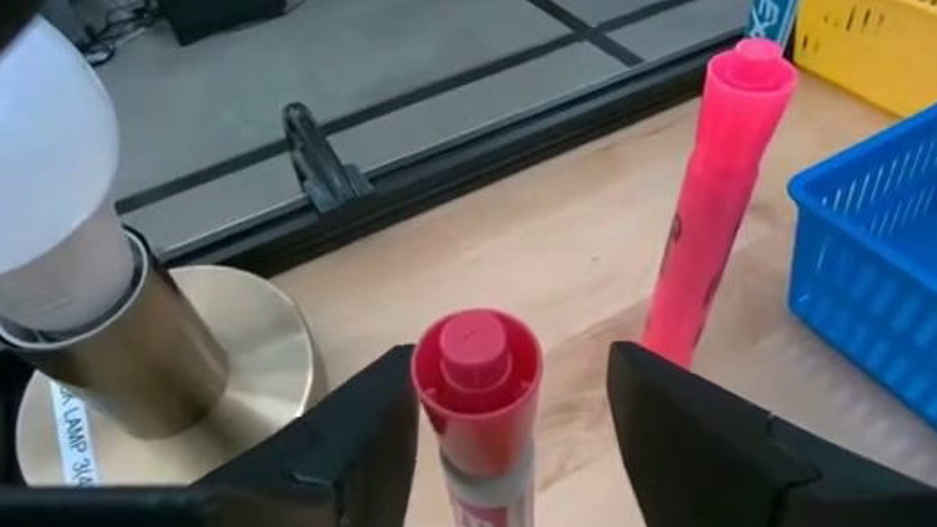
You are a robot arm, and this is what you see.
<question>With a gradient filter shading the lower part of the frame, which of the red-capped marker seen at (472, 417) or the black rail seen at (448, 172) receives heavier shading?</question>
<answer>The red-capped marker</answer>
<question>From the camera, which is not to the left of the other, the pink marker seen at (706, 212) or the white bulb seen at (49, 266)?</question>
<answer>The pink marker</answer>
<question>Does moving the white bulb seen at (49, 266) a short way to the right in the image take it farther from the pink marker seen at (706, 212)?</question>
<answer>No</answer>
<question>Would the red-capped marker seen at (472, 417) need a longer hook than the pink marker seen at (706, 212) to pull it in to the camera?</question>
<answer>No</answer>
